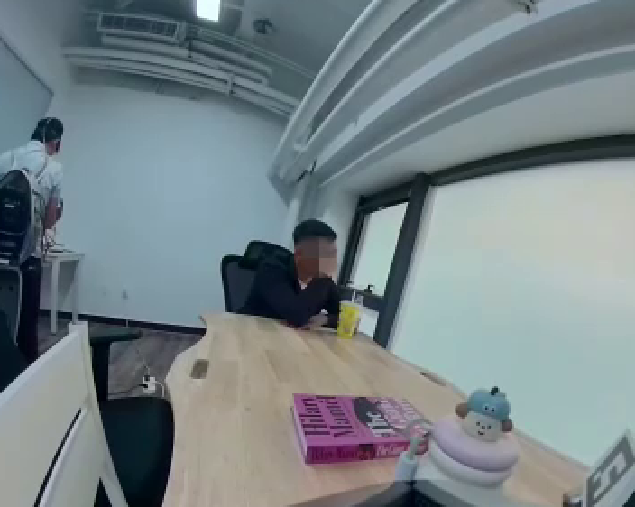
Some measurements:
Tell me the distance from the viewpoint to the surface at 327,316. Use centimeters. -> 129.6
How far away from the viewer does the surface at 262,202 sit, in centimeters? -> 338.1
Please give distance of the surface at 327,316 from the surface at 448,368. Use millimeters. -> 654
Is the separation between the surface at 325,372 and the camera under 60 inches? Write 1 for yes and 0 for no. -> 1
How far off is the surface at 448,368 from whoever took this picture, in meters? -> 1.123
